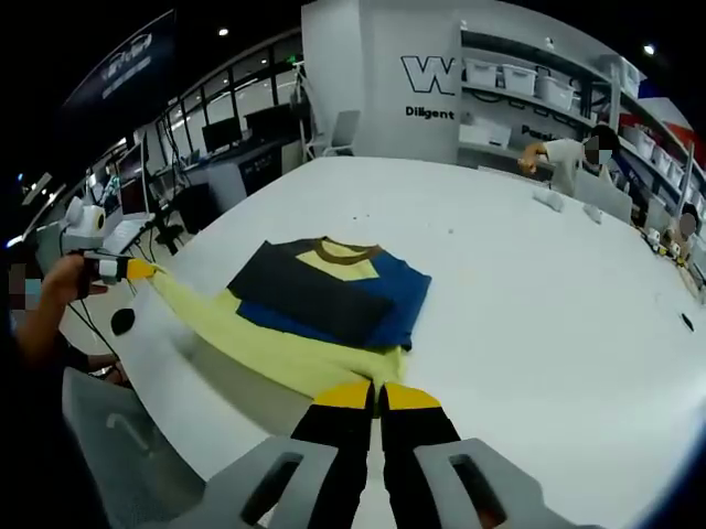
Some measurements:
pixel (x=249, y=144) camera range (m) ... 2.108
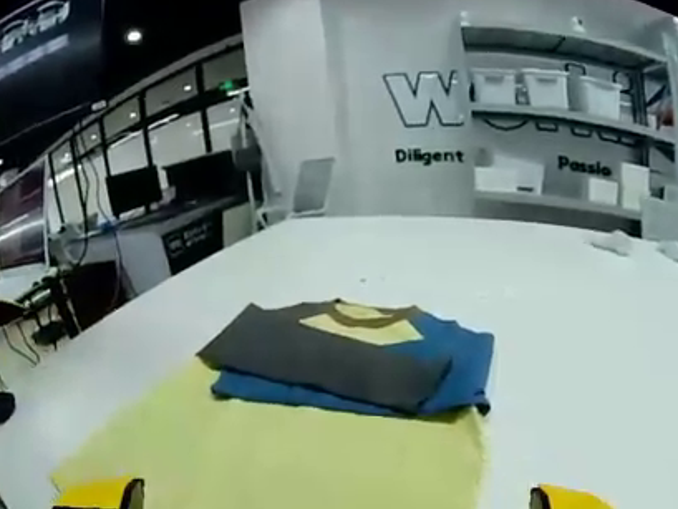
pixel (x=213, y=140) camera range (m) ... 3.667
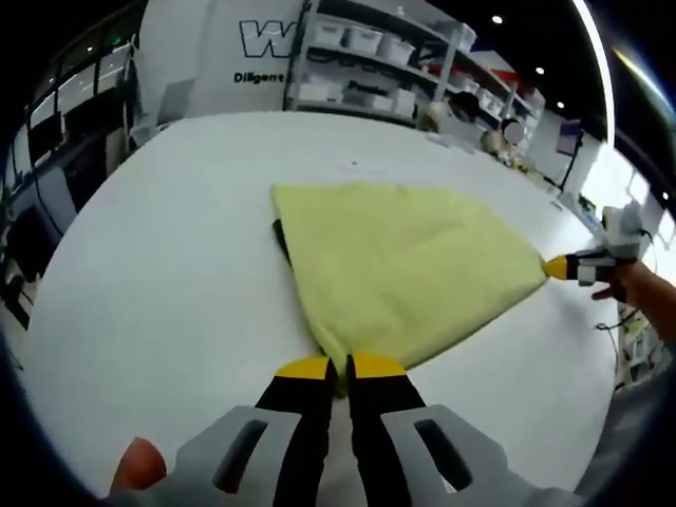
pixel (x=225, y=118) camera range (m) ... 0.576
